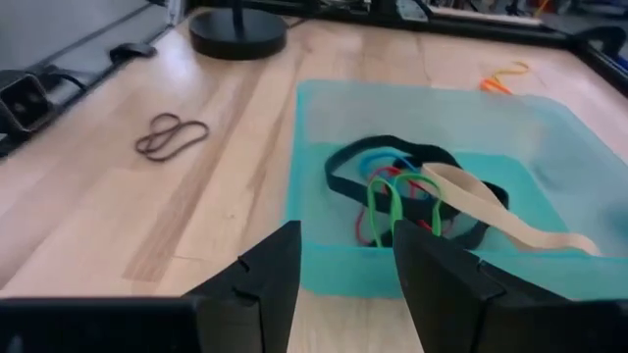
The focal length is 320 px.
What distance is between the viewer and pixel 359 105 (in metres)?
0.320

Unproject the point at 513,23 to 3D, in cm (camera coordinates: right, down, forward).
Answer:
(39.6, -31.2, 63.2)

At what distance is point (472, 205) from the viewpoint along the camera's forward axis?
23.0 cm

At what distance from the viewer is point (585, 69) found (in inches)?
21.29

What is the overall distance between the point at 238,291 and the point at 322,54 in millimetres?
495

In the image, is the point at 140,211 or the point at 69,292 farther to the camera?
the point at 140,211

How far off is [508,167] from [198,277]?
313mm

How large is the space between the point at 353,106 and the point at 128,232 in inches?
8.96

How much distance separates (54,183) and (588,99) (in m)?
0.657

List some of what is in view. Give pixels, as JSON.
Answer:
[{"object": "orange band", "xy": [497, 86]}]

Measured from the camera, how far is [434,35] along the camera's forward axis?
605 mm

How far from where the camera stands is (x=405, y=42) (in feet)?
1.855

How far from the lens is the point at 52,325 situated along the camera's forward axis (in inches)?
1.42

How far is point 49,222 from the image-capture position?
241 millimetres

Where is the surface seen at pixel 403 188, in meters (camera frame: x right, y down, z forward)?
(0.071, 0.008, 0.257)

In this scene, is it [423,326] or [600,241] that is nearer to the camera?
[423,326]

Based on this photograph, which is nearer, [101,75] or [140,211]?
[140,211]

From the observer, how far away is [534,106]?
0.996 feet
